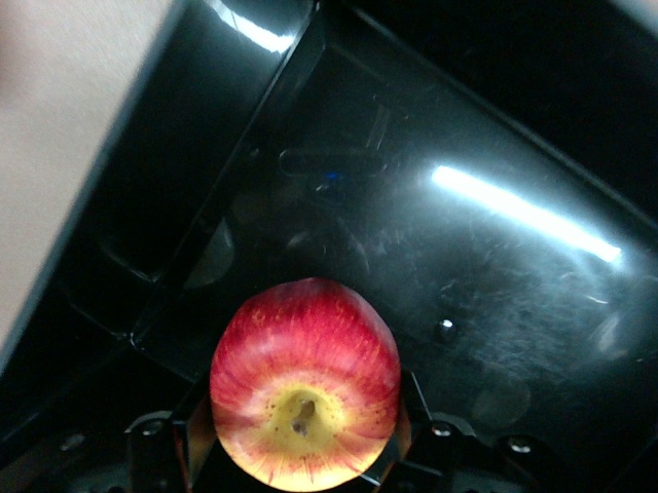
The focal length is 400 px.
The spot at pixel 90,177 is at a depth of 11.0 cm.
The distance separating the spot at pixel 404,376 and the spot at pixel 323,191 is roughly 10.5 cm.
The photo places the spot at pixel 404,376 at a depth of 14.8 cm.
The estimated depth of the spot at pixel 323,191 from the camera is 21.0 cm.
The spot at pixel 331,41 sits 19.3 cm from the camera.
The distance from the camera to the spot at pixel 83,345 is 18.2 cm.
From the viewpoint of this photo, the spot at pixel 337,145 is 20.5 cm away.
